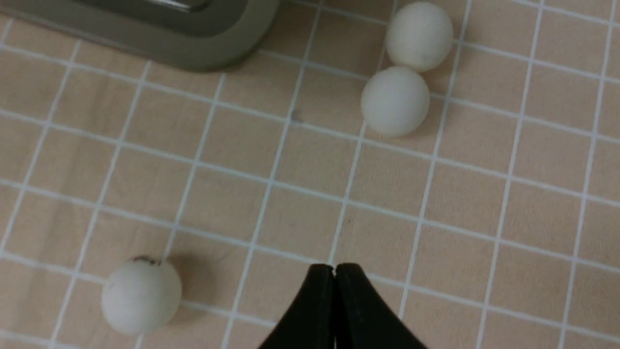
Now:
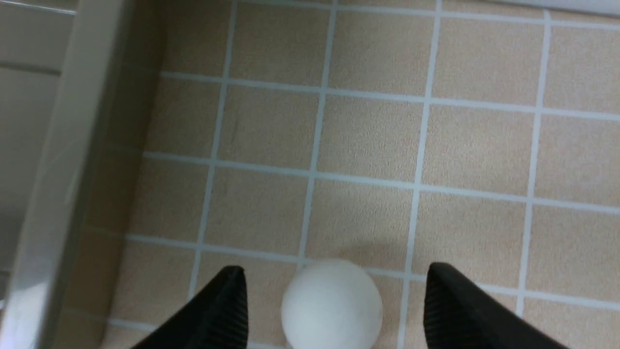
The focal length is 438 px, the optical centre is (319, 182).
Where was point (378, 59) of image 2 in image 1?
out of view
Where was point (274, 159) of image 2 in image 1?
out of view
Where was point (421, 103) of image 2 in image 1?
out of view
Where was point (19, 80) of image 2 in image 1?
out of view
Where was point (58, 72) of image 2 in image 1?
out of view
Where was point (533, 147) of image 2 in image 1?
out of view
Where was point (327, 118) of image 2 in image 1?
out of view
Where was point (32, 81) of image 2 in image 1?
out of view
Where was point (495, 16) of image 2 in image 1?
out of view
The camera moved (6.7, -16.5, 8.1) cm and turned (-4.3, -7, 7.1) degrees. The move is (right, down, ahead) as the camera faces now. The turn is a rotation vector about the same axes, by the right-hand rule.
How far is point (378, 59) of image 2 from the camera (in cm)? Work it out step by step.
Same point in image 1: out of view, so can't triangulate
Depth ≈ 19.8 cm
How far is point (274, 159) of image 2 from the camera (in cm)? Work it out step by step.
Same point in image 1: out of view, so can't triangulate
Depth ≈ 19.9 cm
